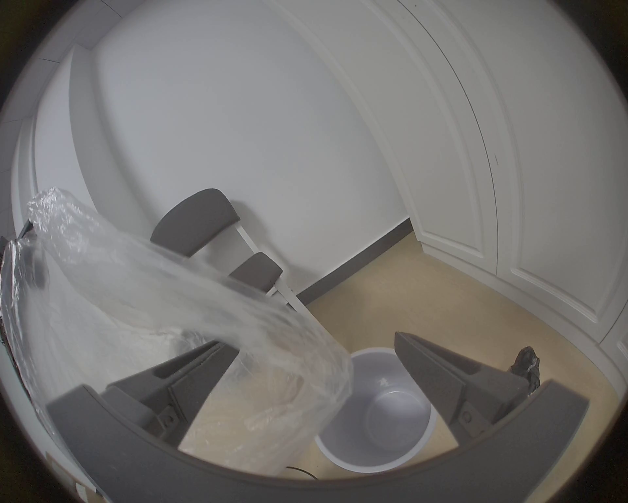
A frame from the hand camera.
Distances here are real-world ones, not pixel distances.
**Question:** How far off is point column 382, row 178 from point column 352, row 135?
**Answer:** 27.0cm.

**Question:** Find which of point column 424, row 156 and point column 382, row 178 lies farther from the camera.
**Answer:** Point column 382, row 178.

**Question:** Depth to point column 414, row 248, please.
**Answer:** 81.8cm.

**Question:** Does point column 352, row 135 lie farther from the camera than point column 405, row 119? Write 1 for yes and 0 for no.
**Answer:** 1

**Question:** How far is point column 428, row 238 from where the picture was taken?
**Answer:** 62.4cm.

**Question:** Point column 380, row 179 — depth?
**Answer:** 80.8cm.

